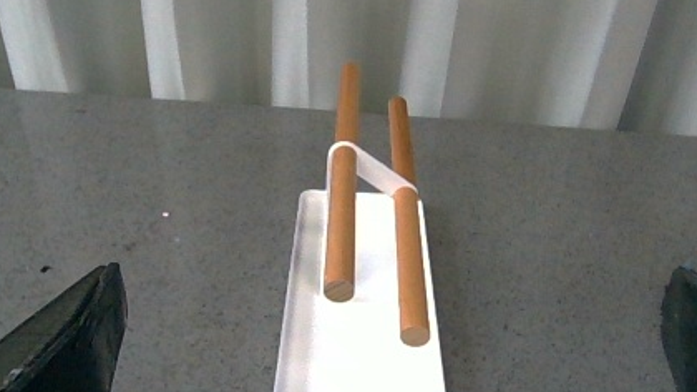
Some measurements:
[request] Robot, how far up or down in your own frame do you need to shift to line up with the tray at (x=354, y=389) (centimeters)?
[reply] down 26.9
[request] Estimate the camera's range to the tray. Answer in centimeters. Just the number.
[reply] 42.0
